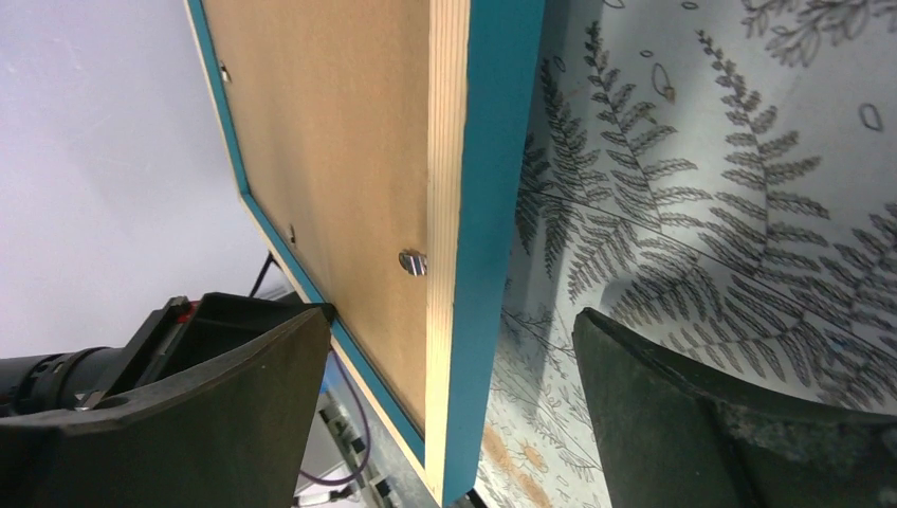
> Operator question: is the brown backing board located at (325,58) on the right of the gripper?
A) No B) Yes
A) No
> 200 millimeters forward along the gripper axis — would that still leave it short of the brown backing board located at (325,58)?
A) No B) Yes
A) No
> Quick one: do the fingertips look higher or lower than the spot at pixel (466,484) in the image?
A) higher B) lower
A) higher
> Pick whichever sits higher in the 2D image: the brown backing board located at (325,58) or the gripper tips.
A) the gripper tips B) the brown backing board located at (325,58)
B) the brown backing board located at (325,58)
